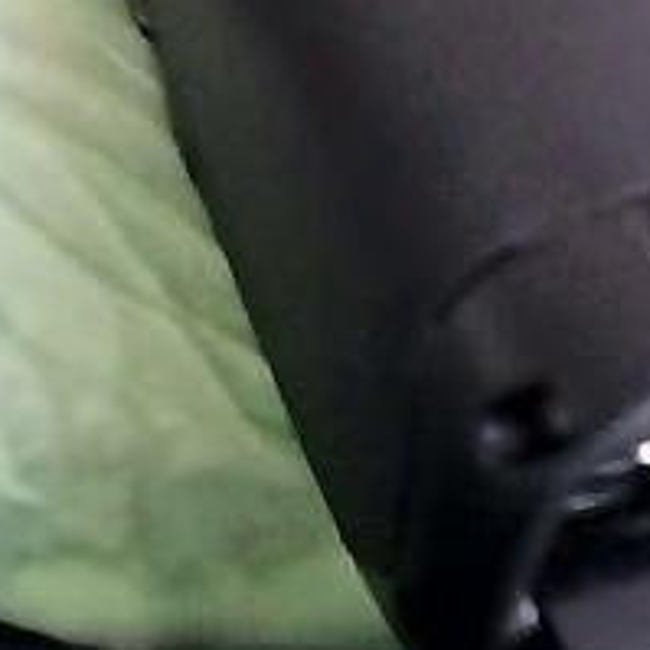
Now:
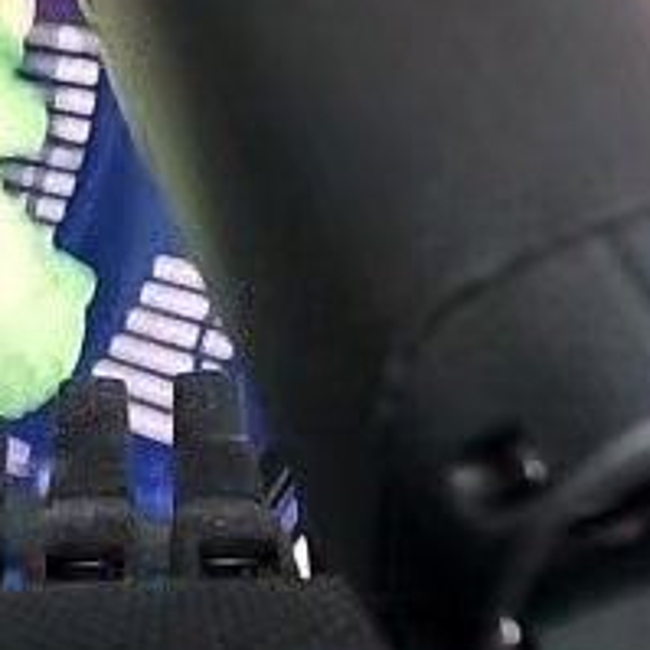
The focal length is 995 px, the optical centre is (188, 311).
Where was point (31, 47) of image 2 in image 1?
out of view
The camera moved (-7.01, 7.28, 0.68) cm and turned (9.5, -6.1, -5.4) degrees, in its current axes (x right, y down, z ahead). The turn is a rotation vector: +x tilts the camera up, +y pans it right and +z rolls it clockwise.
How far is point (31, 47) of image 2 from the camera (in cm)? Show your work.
Match in image 1: out of view, so can't triangulate
Depth by eye ≈ 40.0 cm
